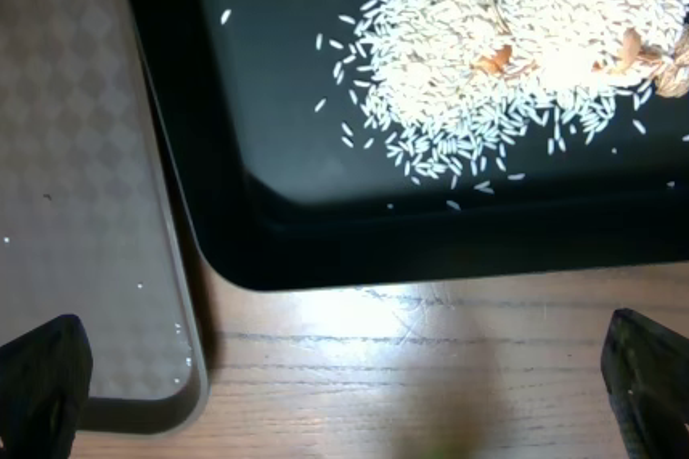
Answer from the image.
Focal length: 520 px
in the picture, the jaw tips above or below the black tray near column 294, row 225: Below
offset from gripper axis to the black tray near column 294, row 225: Left: 0.020 m, down: 0.055 m
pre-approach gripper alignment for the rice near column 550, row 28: Right: 0.079 m, up: 0.038 m
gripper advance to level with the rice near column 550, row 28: 0.126 m
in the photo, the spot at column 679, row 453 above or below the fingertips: Below
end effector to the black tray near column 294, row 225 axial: 0.140 m
